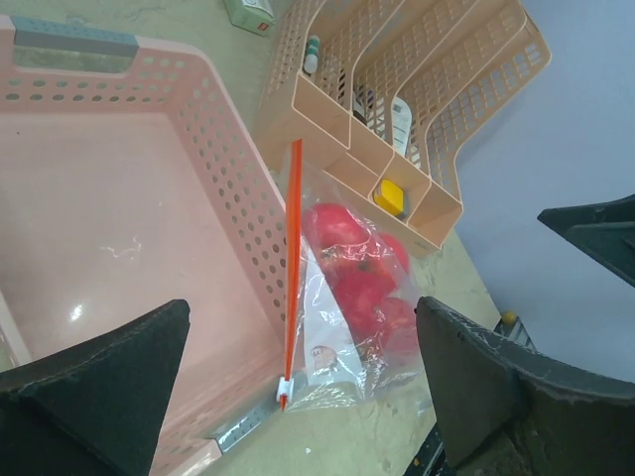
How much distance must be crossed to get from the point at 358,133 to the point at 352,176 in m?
0.055

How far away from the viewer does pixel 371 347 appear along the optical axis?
1.094 ft

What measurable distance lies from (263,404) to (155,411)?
142 mm

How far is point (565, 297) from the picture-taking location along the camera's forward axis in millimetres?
716

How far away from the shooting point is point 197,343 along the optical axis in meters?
0.322

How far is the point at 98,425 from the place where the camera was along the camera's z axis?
8.6 centimetres

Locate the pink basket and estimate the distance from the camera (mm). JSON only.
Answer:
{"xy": [228, 169], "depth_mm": 359}

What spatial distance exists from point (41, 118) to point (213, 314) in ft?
0.698

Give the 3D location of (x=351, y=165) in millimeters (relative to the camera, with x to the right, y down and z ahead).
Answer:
(37, -97, 494)

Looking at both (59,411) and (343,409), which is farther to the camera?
(343,409)

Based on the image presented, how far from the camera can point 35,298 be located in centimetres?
25.8

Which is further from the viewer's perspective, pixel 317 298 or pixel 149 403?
pixel 317 298

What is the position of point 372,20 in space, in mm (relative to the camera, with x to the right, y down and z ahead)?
(71, -314, 543)

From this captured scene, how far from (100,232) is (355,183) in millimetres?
314

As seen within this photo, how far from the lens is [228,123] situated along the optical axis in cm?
34.4

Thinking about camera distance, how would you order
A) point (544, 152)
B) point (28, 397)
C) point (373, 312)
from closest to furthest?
point (28, 397)
point (373, 312)
point (544, 152)

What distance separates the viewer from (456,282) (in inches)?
26.70

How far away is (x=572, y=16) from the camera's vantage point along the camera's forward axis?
600mm
